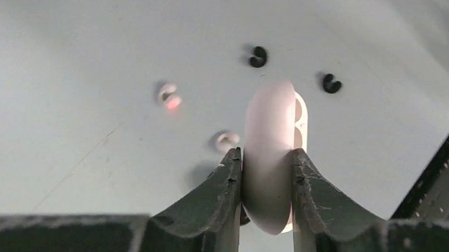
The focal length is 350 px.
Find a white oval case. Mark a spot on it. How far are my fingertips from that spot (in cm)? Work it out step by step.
Where the fingertips would meet: at (269, 156), depth ≈ 14.9 cm
White oval case: at (271, 112), depth ≈ 14.0 cm
Forward = object depth - fingertip depth = 14.0 - 14.9 = -0.9 cm
Right of the fingertips ≈ 0.1 cm
Down from the fingertips ≈ -1.9 cm
Straight-line distance = √(forward² + right² + down²) = √((-0.9)² + 0.1² + (-1.9)²) = 2.1 cm
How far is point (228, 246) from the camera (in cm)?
9.1
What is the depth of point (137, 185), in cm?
36.5
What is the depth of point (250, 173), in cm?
13.6
